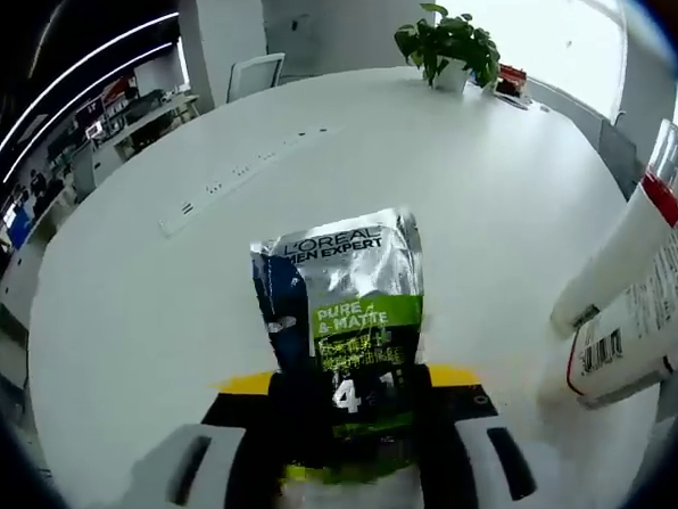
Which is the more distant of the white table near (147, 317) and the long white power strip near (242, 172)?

the long white power strip

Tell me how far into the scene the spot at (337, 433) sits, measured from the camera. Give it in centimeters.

about 7.2cm

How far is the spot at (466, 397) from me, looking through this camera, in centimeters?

about 6.8cm

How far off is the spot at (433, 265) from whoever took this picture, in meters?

about 0.165m

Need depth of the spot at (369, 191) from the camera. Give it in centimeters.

about 22.6cm

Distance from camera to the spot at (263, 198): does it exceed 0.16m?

yes

